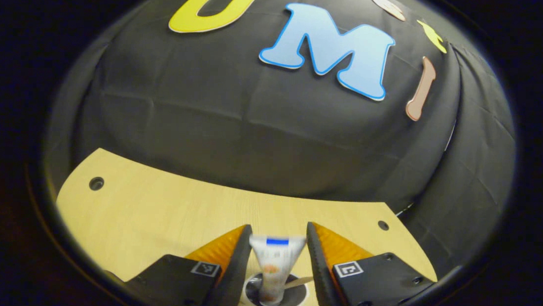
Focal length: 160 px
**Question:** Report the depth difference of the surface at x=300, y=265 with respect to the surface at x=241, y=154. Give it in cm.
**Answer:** roughly -24.8 cm

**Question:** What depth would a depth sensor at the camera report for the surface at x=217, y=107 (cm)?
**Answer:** roughly 43.8 cm

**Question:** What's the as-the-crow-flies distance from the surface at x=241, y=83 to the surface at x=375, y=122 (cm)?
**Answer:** roughly 48.5 cm

